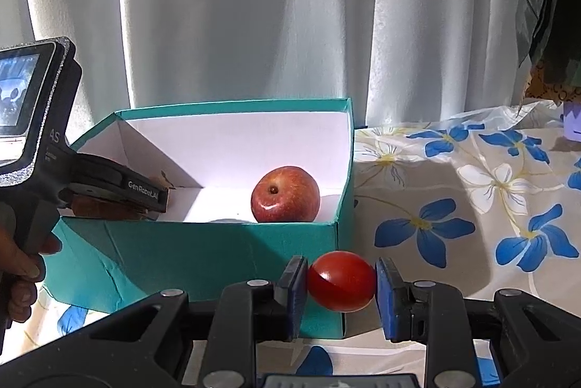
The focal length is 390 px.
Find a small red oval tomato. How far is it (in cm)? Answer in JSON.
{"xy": [342, 281], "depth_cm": 12.9}
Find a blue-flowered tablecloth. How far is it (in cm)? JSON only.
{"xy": [545, 239], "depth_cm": 33.5}
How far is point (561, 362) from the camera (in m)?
0.055
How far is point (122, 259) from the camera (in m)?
0.245
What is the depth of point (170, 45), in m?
0.467
